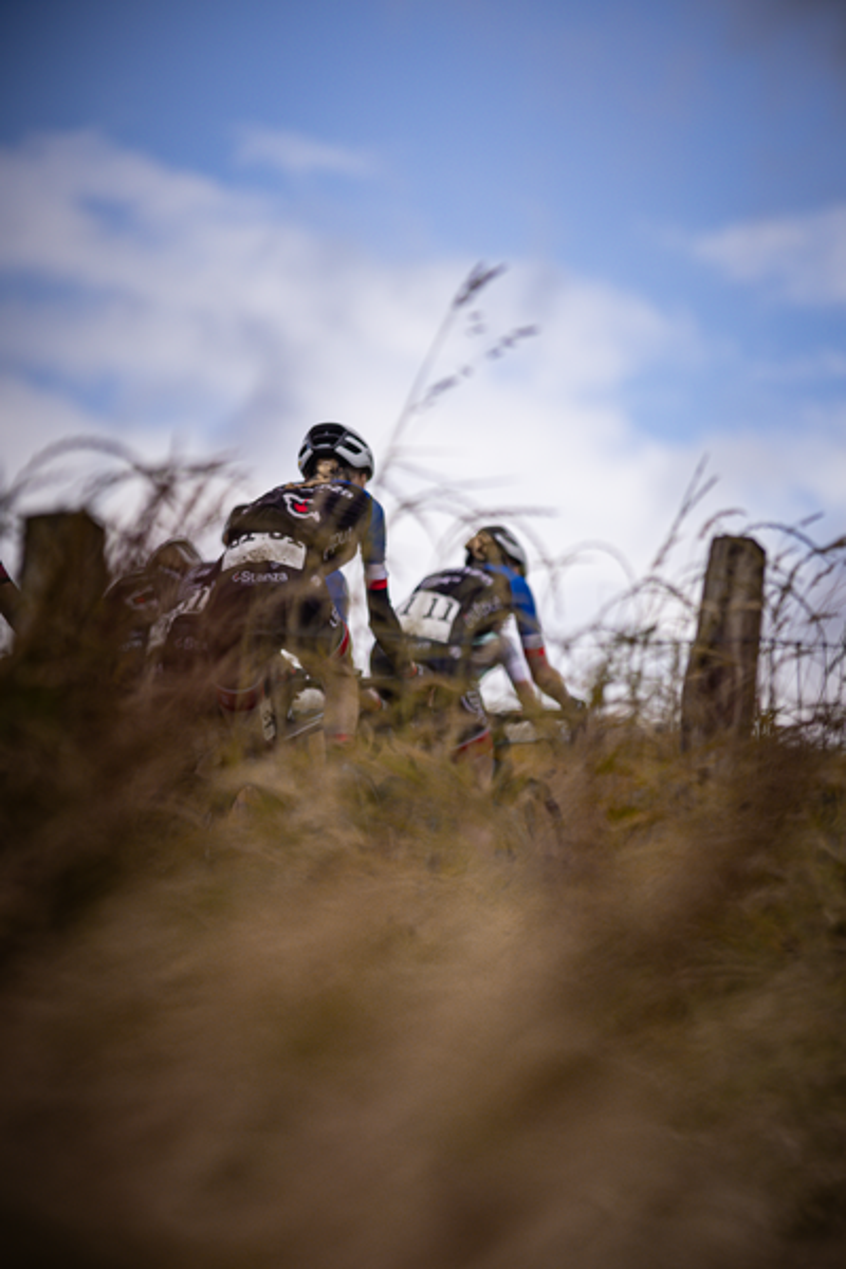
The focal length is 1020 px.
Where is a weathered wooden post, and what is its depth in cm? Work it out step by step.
Pixel: (726, 646)
Opposite edges: (711, 739), (741, 538)
Apparent size = √((741 − 711)² + (739 − 538)²) = 203 px
Physical size ≈ 57.5 cm
Depth = focal length × physical size / apparent size = 1020 × 57.5 / 203 = 288.9 cm
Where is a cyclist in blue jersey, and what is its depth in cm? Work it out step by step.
Pixel: (297, 580)
Opposite edges: (254, 707), (335, 424)
Apparent size = √((335 − 254)² + (707 − 424)²) = 294 px
Physical size ≈ 65.6 cm
Depth = focal length × physical size / apparent size = 1020 × 65.6 / 294 = 227.6 cm
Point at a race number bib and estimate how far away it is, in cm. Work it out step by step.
Pixel: (265, 550)
Opposite edges: (225, 553), (303, 550)
Apparent size = √((303 − 225)² + (553 − 550)²) = 78 px
Physical size ≈ 17.9 cm
Depth = focal length × physical size / apparent size = 1020 × 17.9 / 78 = 234.1 cm
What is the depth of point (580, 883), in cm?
201.4
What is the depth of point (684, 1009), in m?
1.966
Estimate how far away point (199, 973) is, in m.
1.622
